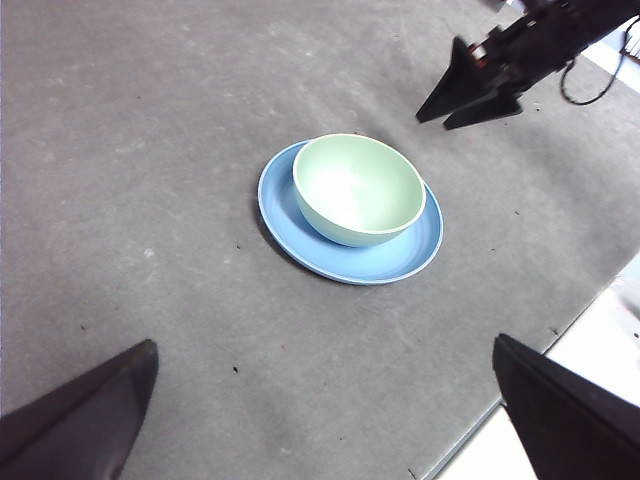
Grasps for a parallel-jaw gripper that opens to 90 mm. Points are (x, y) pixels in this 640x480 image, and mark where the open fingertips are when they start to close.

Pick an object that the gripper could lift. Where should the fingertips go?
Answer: [[284, 172], [356, 200]]

